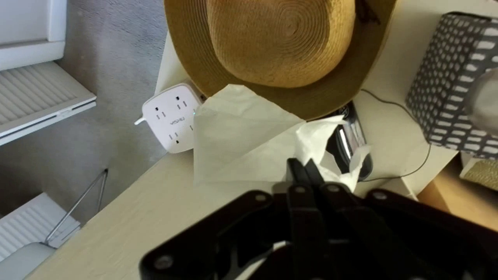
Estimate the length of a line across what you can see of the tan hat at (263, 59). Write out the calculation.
Actual size ≈ 25.7 cm
Endpoints: (179, 59), (374, 59)
Size in pixels = 374 - 179 = 195 px
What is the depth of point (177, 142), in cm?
47.2
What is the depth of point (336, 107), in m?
0.341
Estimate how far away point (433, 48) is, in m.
0.335
